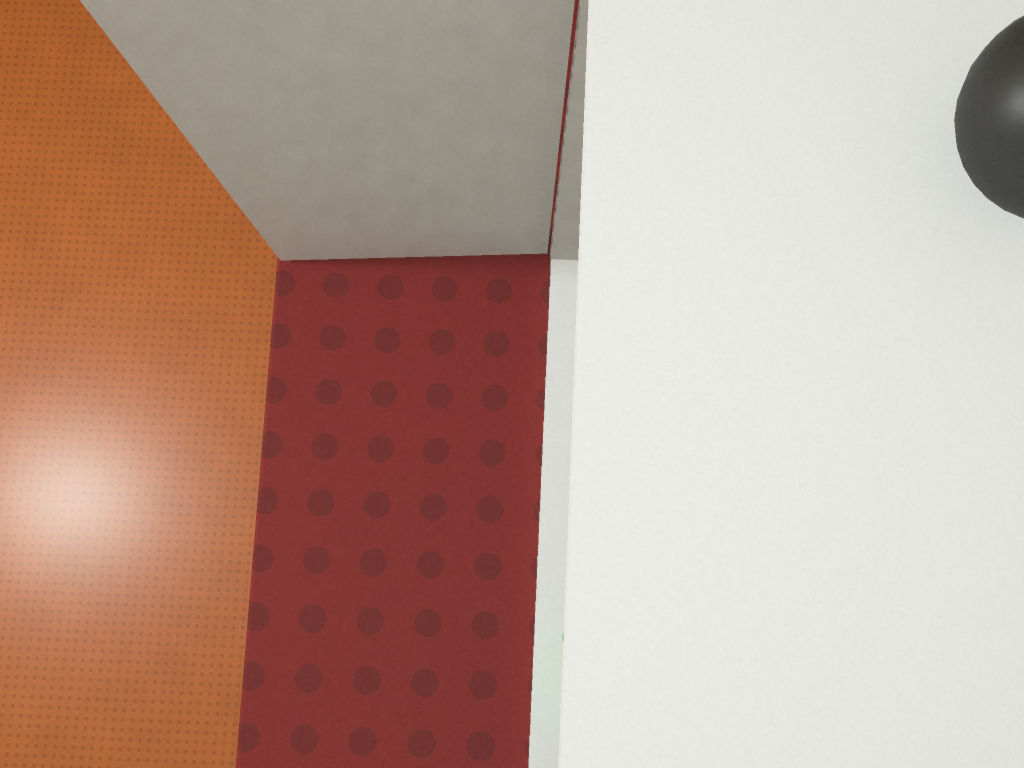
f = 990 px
Input: Give the depth of point (946, 113) relative to the camera. (in inches) A rough figure will do.
Output: Roughly 8 inches.
Input: how far away is point (698, 45) from the camera in this shot
(in inches) A rough figure will do.
Output: Roughly 9 inches.
Input: Less than 80 inches from the camera: is that where point (39, 45) is?
Output: Yep.
Input: More than 5 inches between the camera and point (650, 607)?
Output: Yep.
Input: Point (1018, 657) is how far from the camera? (in inches) A rough figure will do.
Output: Roughly 8 inches.
Input: How far from the camera would you say point (569, 265) is? (in inches) A rough figure will do.
Output: Roughly 19 inches.
Input: For this image, determine the depth of point (403, 62). (in inches) A rough figure will do.
Output: Roughly 12 inches.
Input: distance from point (1018, 657) to point (698, 45)? (in inches) A rough figure will do.
Output: Roughly 6 inches.
